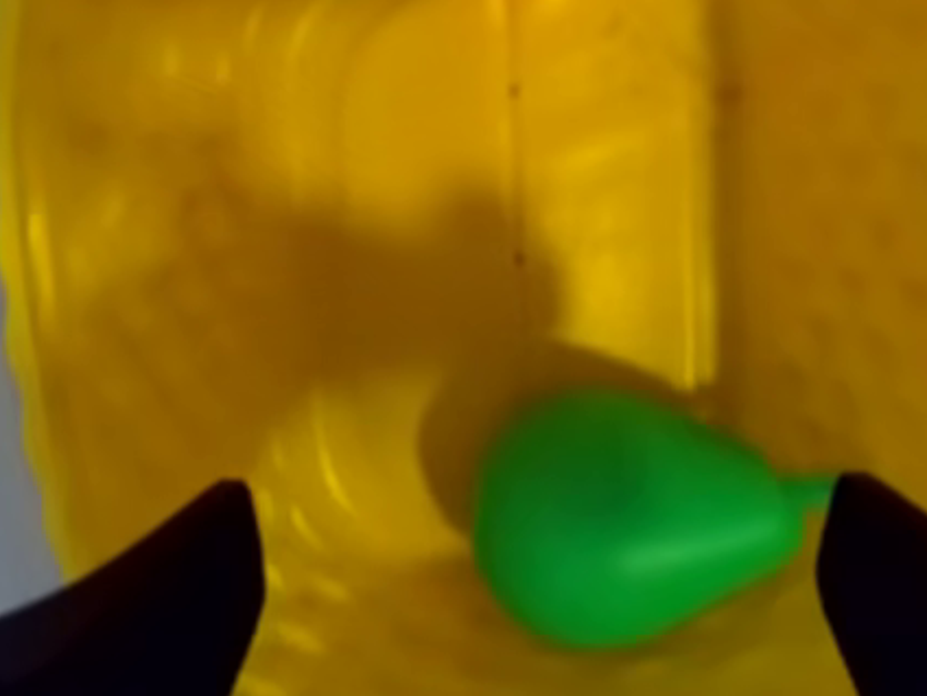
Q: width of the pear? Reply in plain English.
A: From the image, the width of the pear is estimated at 73 mm.
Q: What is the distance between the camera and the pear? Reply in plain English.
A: The depth of the pear is 191 mm.
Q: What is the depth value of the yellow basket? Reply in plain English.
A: In this image, the depth of the yellow basket is roughly 186 mm.
